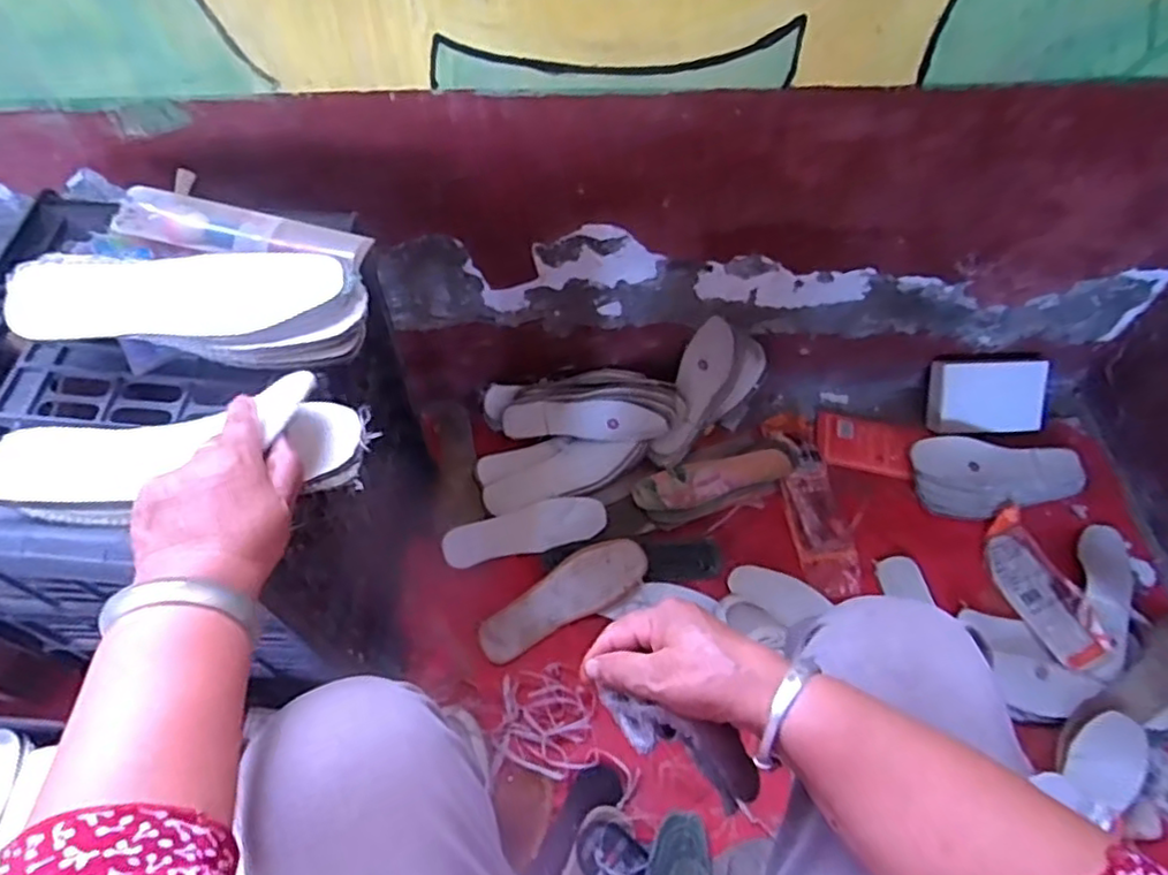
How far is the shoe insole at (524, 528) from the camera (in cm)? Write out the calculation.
Opposite edges: (443, 555), (606, 510)
Physical size ≈ 22.1 cm
Size in pixels = sqrt((606 - 443)^2 + (555 - 510)^2) = 169 px
Focal length ≈ 730 px
Depth = focal length * physical size / size in pixels = 730 * 22.1 / 169 = 95.5 cm
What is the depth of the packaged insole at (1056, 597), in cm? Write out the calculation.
Opposite edges: (991, 523), (1098, 662)
Physical size ≈ 22.6 cm
Size in pixels = sqrt((1098 - 991)^2 + (662 - 523)^2) = 175 px
Depth = focal length * physical size / size in pixels = 730 * 22.6 / 175 = 94.3 cm
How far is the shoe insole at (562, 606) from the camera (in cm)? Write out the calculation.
Opposite edges: (480, 648), (644, 550)
Physical size ≈ 24.0 cm
Size in pixels = sqrt((644 - 480)^2 + (648 - 550)^2) = 191 px
Depth = focal length * physical size / size in pixels = 730 * 24.0 / 191 = 91.7 cm
